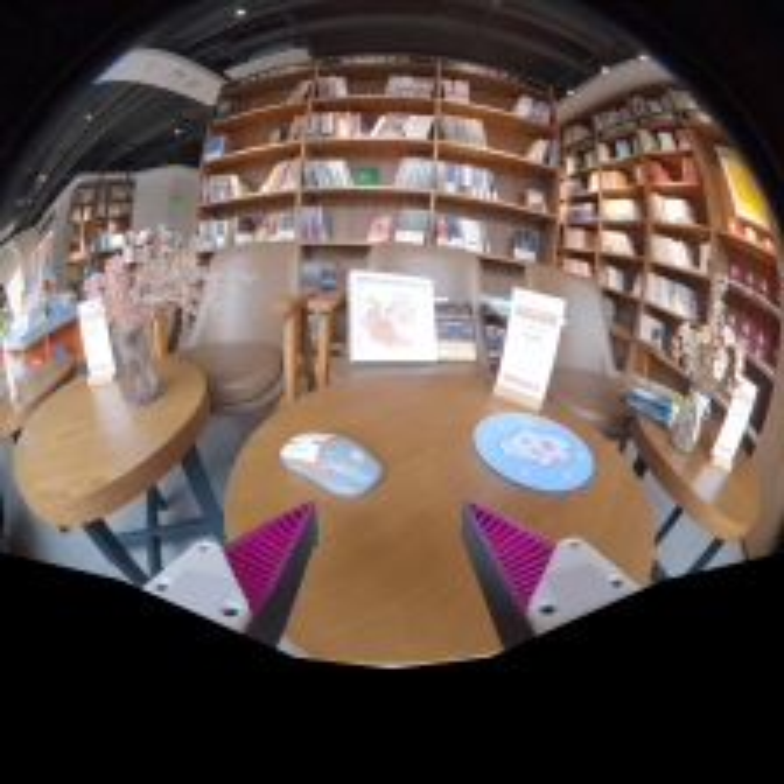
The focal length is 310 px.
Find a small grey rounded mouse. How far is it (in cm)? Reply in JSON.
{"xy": [341, 467], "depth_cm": 33.5}
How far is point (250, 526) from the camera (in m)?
0.271
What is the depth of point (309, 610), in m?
0.198
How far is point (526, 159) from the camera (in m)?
1.420
